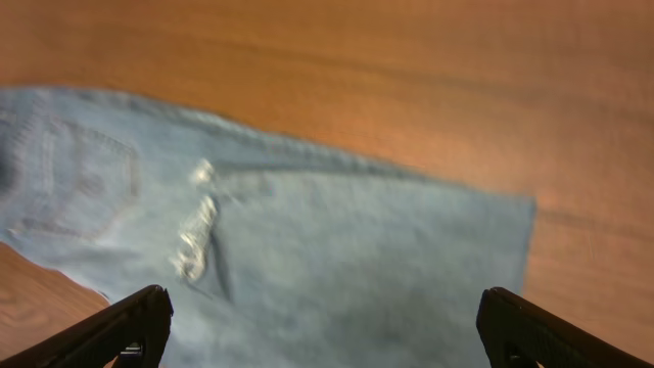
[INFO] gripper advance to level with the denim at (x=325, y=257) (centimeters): 18
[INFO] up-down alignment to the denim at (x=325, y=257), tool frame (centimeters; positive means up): -12
